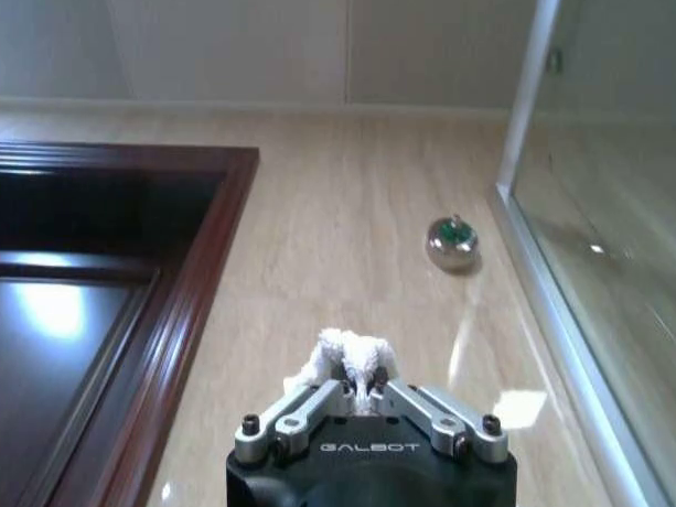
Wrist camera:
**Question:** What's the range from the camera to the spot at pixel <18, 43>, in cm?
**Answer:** 96.0 cm

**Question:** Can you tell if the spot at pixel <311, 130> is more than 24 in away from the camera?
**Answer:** Yes

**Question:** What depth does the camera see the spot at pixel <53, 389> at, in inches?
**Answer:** 22.7 in

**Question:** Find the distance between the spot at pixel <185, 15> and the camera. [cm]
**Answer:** 91.8 cm

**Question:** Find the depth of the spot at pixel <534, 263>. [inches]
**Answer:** 23.0 in

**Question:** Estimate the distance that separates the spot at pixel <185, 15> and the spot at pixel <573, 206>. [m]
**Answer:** 0.935 m

